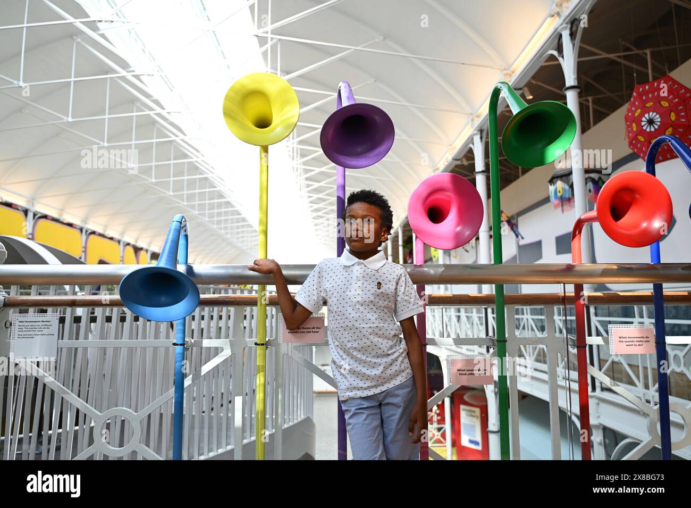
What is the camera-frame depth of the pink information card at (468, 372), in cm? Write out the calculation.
Opposite edges: (449, 370), (493, 370)
True size parallel to the image plane ≈ 16.7 cm
Size in pixels = 493 − 449 = 44 px
Focal length ≈ 450 px
Distance from the camera = focal length × true size / size in pixels = 450 × 16.7 / 44 = 170.8 cm
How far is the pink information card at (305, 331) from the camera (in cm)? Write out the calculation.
Opposite edges: (278, 334), (325, 331)
True size parallel to the image plane ≈ 17.3 cm
Size in pixels = √((325 − 278)² + (334 − 331)²) = 47 px
Distance from the camera = focal length × true size / size in pixels = 450 × 17.3 / 47 = 165.6 cm
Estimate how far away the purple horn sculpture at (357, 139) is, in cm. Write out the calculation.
Opposite edges: (319, 136), (394, 136)
True size parallel to the image plane ≈ 26.4 cm
Size in pixels = 394 − 319 = 75 px
Distance from the camera = focal length × true size / size in pixels = 450 × 26.4 / 75 = 158.4 cm
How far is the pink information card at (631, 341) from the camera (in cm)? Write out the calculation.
Opposite edges: (608, 339), (655, 339)
True size parallel to the image plane ≈ 18.6 cm
Size in pixels = 655 − 608 = 47 px
Distance from the camera = focal length × true size / size in pixels = 450 × 18.6 / 47 = 178.1 cm
